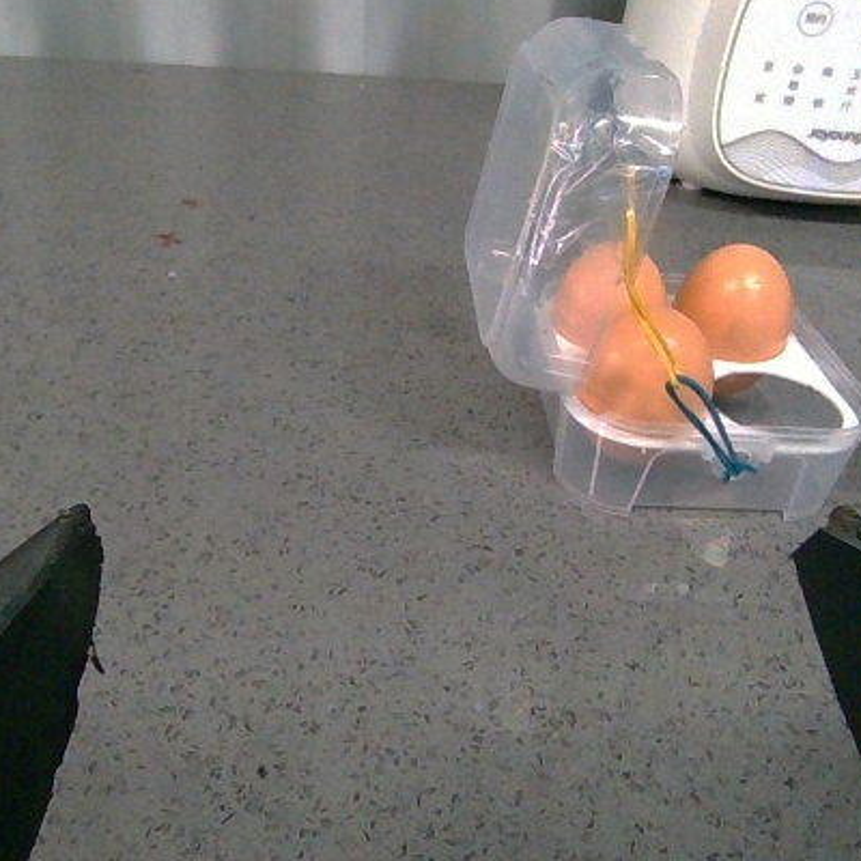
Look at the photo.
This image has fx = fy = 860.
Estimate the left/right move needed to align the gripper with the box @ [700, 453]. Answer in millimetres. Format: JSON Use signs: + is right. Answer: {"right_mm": 90}
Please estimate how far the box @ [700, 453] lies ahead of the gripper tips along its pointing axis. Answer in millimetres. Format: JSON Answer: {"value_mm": 133}
